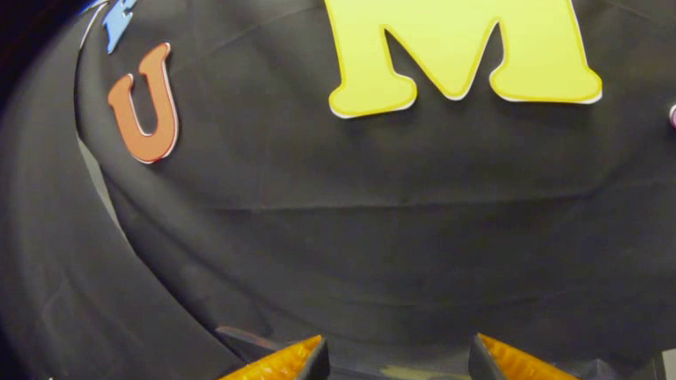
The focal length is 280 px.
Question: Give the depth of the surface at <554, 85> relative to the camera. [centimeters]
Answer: Around 26.8 cm.

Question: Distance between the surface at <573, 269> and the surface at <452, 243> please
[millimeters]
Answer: Around 262 mm.

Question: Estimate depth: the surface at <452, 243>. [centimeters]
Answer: Around 44.2 cm.

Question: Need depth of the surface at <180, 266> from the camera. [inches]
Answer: Around 31.4 in.

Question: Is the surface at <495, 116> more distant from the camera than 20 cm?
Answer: Yes.

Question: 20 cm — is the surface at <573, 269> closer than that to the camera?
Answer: No.

